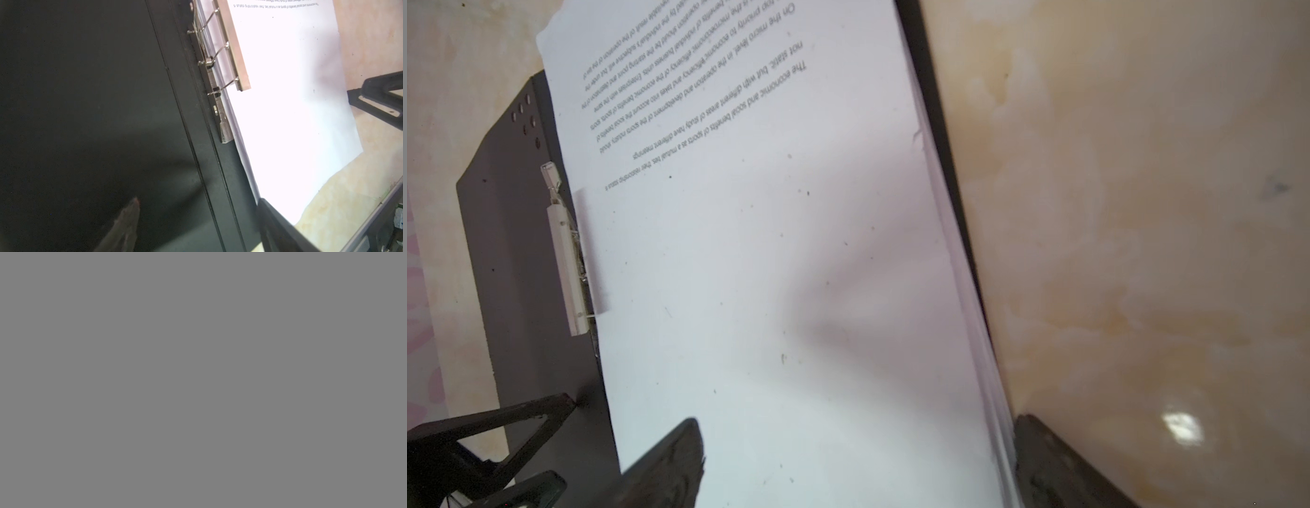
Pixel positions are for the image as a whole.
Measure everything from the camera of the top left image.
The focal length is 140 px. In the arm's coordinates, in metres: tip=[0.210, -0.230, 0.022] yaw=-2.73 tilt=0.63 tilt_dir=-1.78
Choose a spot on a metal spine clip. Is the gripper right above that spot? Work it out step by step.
Metal spine clip: at (238, 54)
Where the gripper would land: (186, 196)
Gap right in the image ≈ 0.032 m
Gap up in the image ≈ 0.102 m
Image right, in the arm's axes = (cos(yaw), sin(yaw)) = (cos(-2.73), sin(-2.73)) = (-0.916, -0.400)
Image up, in the arm's axes = (-sin(yaw), cos(yaw)) = (0.400, -0.916)
Move = gap right × image right + gap up × image up = 0.032 × (-0.916, -0.400) + 0.102 × (0.400, -0.916) = (0.011, -0.106) m
Target = tip + move = (0.210, -0.230) + (0.011, -0.106) = (0.221, -0.336) m
Distance to move = √(0.011² + (-0.106)²) = 0.107 m
Lined up (within 0.02 m)? 0.107 ≥ 0.02, so no
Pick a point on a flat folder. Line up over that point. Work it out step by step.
Flat folder: at (87, 87)
Where the gripper would land: (186, 196)
Gap right in the image ≈ -0.064 m
Gap up in the image ≈ 0.073 m
Image right, in the arm's axes = (cos(yaw), sin(yaw)) = (cos(-2.73), sin(-2.73)) = (-0.916, -0.400)
Image up, in the arm's axes = (-sin(yaw), cos(yaw)) = (0.400, -0.916)
Move = gap right × image right + gap up × image up = -0.064 × (-0.916, -0.400) + 0.073 × (0.400, -0.916) = (0.088, -0.041) m
Target = tip + move = (0.210, -0.230) + (0.088, -0.041) = (0.298, -0.271) m
Distance to move = √(0.088² + (-0.041)²) = 0.097 m
Lined up already (within 0.02 m)? 0.097 ≥ 0.02, so no
